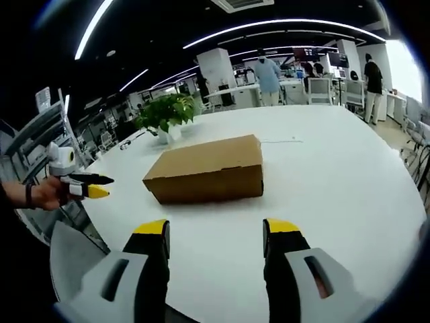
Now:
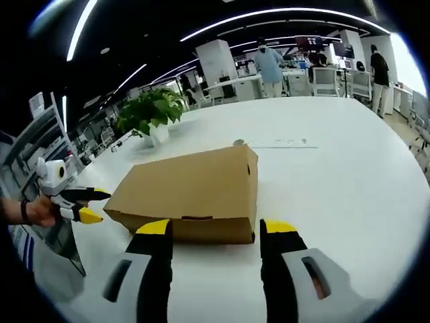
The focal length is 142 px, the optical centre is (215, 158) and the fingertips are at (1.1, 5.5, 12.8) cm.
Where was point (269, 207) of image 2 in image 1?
[272, 189]
